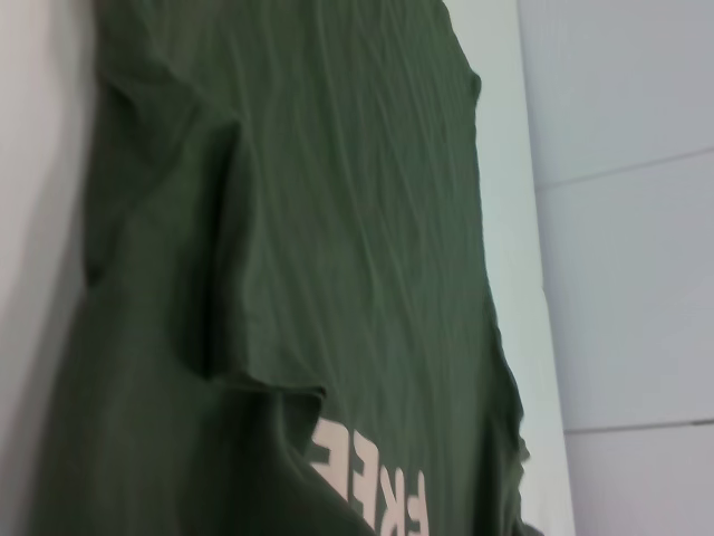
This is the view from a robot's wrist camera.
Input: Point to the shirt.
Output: (336,223)
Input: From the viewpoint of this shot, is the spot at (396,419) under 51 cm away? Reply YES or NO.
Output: YES.
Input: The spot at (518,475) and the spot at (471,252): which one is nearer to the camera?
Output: The spot at (518,475).
